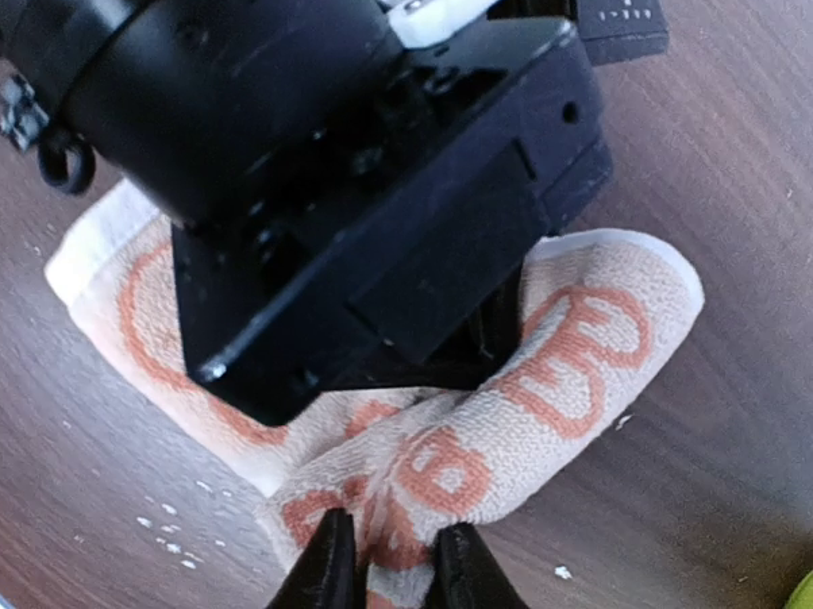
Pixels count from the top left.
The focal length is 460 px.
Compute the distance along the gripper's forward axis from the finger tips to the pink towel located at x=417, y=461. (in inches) The pink towel located at x=417, y=461: 0.4 in.
